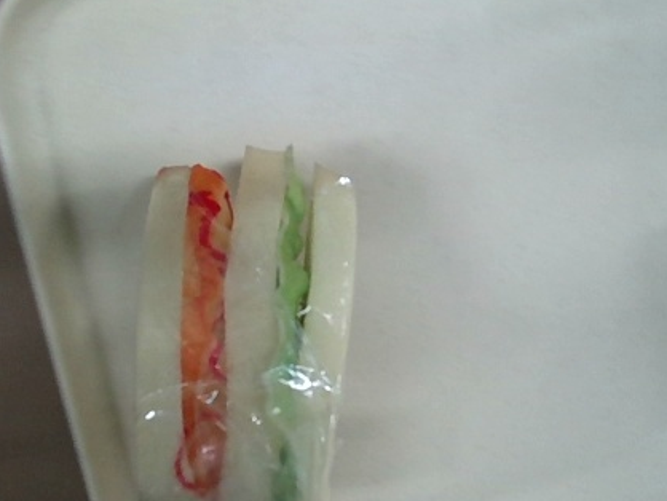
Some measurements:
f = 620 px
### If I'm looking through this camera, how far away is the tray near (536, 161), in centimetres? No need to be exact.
20 cm

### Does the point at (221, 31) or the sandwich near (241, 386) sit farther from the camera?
the point at (221, 31)

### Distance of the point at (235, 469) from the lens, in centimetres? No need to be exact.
11 cm

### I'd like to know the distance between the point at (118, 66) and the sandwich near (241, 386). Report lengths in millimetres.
112 mm

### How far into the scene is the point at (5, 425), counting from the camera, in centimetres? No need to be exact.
20 cm

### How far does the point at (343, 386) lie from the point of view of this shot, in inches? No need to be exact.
8 in

